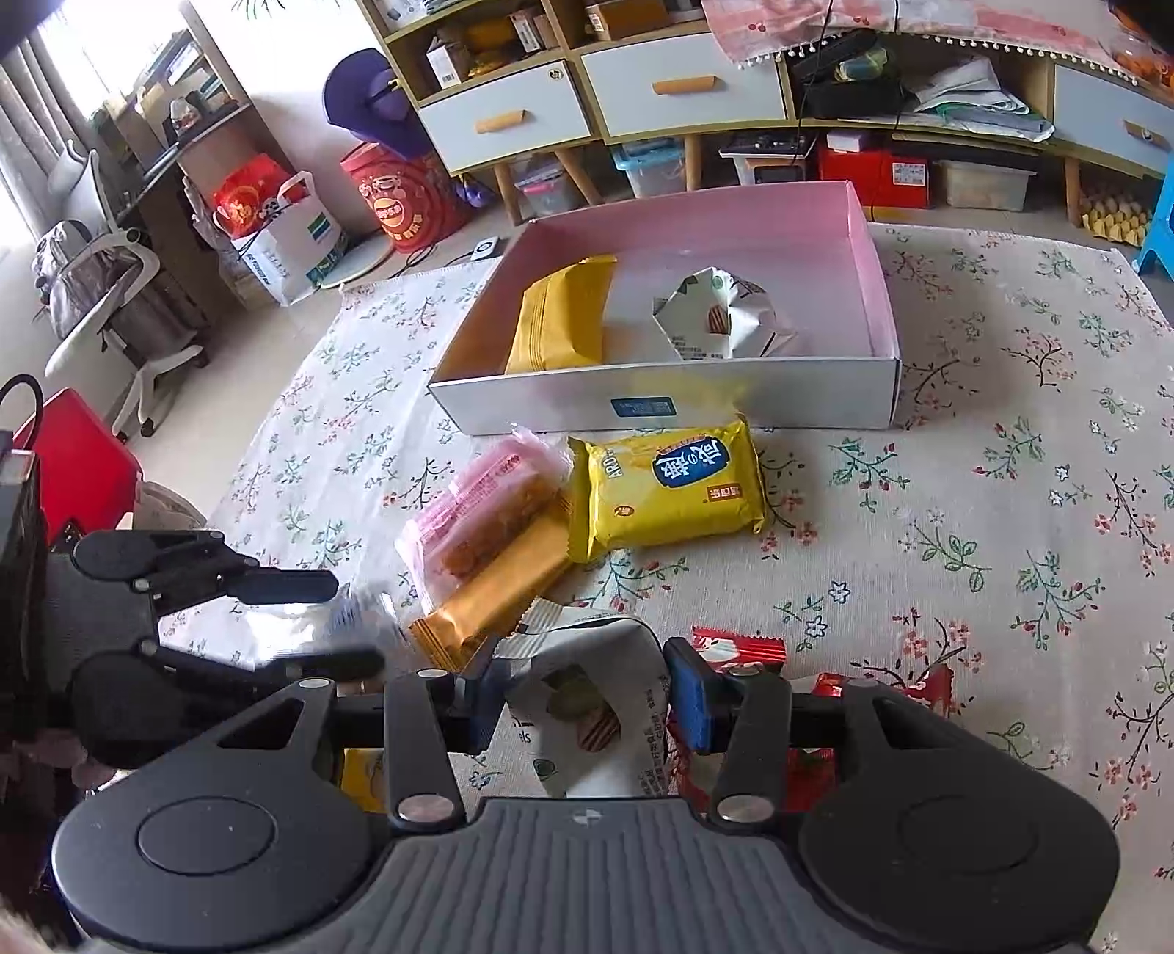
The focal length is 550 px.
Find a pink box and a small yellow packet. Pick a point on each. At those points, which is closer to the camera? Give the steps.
Pink box: at (800, 240), depth ≈ 33.6 cm
Small yellow packet: at (695, 481), depth ≈ 23.2 cm
Compare the depths: 23.2 < 33.6
Answer: small yellow packet
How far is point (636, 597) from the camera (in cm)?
23.2
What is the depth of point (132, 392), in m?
1.446
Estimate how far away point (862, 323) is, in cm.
27.7
